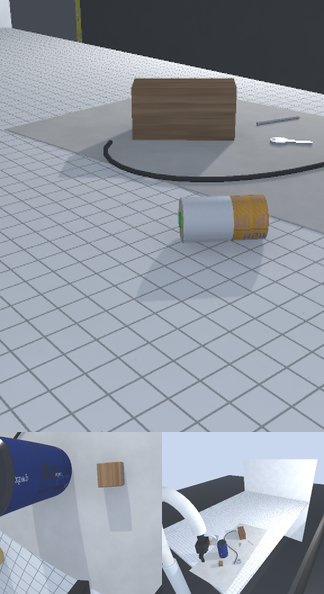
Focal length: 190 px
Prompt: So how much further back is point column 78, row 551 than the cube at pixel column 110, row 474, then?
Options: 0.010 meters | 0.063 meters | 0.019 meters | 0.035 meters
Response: 0.063 meters

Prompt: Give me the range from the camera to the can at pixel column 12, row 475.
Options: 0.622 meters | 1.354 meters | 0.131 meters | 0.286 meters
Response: 0.131 meters

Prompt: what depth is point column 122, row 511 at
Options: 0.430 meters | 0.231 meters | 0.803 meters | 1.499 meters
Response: 0.231 meters

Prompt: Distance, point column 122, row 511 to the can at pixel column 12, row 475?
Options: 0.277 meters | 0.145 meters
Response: 0.145 meters

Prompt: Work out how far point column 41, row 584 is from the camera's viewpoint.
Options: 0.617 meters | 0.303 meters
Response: 0.303 meters

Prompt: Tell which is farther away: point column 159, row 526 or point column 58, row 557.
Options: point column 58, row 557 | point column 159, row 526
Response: point column 58, row 557

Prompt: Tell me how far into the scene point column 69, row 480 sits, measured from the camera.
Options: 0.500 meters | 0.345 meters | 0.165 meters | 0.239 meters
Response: 0.239 meters

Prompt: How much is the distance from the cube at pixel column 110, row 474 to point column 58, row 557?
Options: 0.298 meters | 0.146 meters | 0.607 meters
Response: 0.146 meters

